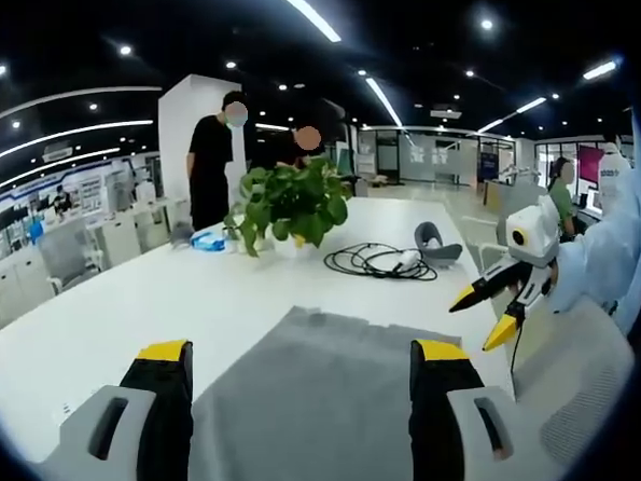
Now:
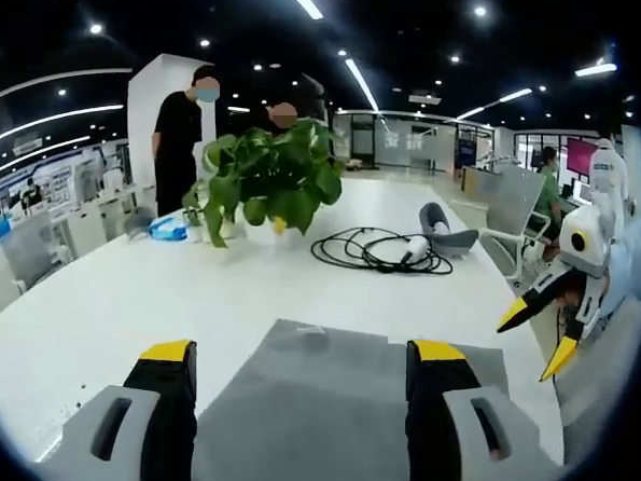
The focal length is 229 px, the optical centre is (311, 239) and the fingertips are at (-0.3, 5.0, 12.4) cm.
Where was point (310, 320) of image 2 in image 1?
[316, 307]
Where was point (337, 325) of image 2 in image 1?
[334, 311]
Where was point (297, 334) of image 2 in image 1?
[306, 315]
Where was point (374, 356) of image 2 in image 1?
[356, 333]
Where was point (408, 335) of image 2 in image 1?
[387, 320]
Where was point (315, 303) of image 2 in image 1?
[321, 300]
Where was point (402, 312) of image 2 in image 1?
[387, 307]
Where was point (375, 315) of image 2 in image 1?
[366, 308]
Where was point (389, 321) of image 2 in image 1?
[374, 312]
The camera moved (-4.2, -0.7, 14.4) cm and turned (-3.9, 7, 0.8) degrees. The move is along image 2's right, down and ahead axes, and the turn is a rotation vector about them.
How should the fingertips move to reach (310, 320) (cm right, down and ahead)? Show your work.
In image 1: (316, 307)
Lens distortion: small
With the camera's turn undone = (316, 307) rotated by (3.9, -7, -0.8) degrees = (289, 291)
Disparity in y = 291 - 320 = -29 px
Pixels from centre = 291 - 239 = 52 px
Depth = (focal length * move down - pixels from centre * move ahead) / disparity = (229 * (-0.7) - 52 * 14.4) / (-29) = (-160.3 - 748.8) / (-29) = -909.1 / (-29) = 31.3 cm
Right of the camera: about -0.1 cm
Down from the camera: about 11.6 cm
Offset = (right, down, depth) - fingertips = (-0.1, 11.6, 31.3) - (-0.3, 5.0, 12.4) = (0.2, 6.6, 18.9) cm
Between the fingers? no
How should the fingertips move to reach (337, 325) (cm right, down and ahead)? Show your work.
In image 1: (334, 311)
Lens distortion: small
With the camera's turn undone = (334, 311) rotated by (3.9, -7, -0.8) degrees = (307, 294)
Disparity in y = 294 - 325 = -31 px
Pixels from centre = 294 - 239 = 55 px
Depth = (focal length * move down - pixels from centre * move ahead) / disparity = (229 * (-0.7) - 55 * 14.4) / (-31) = (-160.3 - 792) / (-31) = -952.3 / (-31) = 30.7 cm
Right of the camera: about 3.8 cm
Down from the camera: about 12.1 cm
Offset = (right, down, depth) - fingertips = (3.8, 12.1, 30.7) - (-0.3, 5.0, 12.4) = (4.1, 7.1, 18.3) cm
Between the fingers? no
